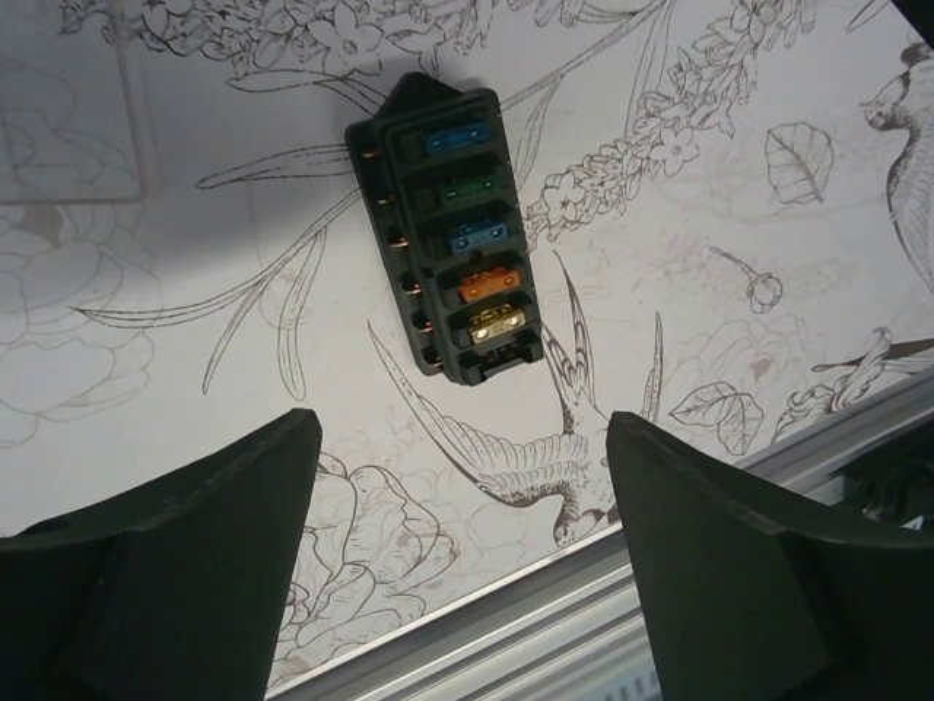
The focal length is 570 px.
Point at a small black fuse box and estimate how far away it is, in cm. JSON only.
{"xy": [429, 159], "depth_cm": 17.4}
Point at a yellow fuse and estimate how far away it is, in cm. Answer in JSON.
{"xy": [493, 322], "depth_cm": 19.5}
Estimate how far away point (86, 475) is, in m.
0.203
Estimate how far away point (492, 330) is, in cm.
19.6
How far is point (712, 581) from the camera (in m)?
0.087
